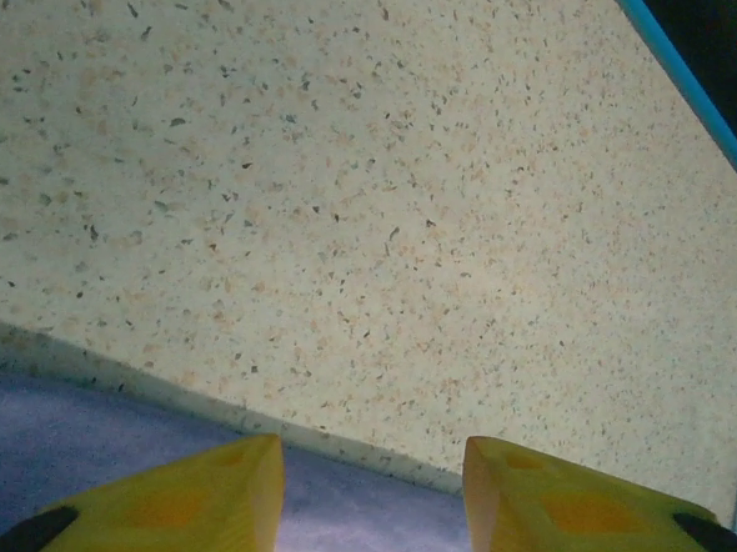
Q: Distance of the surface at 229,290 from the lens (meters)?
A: 0.155 metres
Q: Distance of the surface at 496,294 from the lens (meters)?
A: 0.225 metres
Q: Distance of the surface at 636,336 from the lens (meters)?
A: 0.296 metres
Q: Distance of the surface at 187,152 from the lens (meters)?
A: 0.146 metres
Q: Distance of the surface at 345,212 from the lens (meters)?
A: 0.178 metres
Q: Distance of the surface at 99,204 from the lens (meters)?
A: 0.134 metres
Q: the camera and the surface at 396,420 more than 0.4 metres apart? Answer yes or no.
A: No
